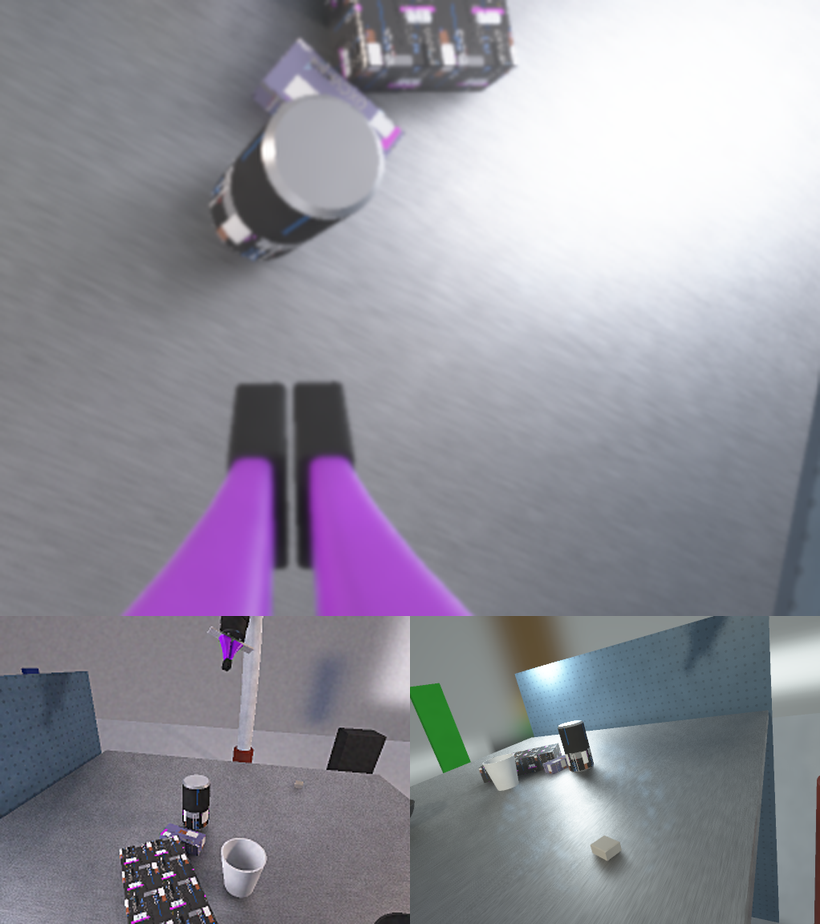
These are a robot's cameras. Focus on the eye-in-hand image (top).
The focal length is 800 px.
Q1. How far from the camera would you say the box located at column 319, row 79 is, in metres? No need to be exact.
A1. 0.51 metres.

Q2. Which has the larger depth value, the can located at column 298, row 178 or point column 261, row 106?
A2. Point column 261, row 106.

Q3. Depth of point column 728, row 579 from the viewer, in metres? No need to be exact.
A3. 0.64 metres.

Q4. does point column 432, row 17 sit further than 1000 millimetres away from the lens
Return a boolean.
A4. False

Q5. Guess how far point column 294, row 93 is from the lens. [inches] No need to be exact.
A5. 20 inches.

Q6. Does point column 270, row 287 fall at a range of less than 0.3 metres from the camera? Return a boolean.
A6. False

